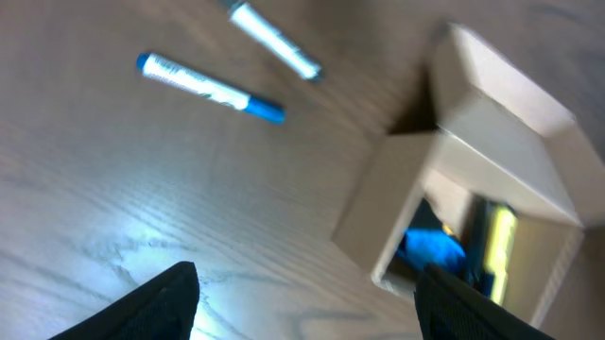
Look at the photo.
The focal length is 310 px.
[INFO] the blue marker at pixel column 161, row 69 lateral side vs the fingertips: Left.
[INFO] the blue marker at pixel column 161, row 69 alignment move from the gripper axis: 13 cm left / 3 cm up.
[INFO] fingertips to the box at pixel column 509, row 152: 29 cm.
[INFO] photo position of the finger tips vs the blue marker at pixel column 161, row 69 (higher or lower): Lower.
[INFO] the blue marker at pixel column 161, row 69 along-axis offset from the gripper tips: 21 cm.
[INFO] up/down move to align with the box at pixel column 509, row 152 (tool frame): 4 cm down.
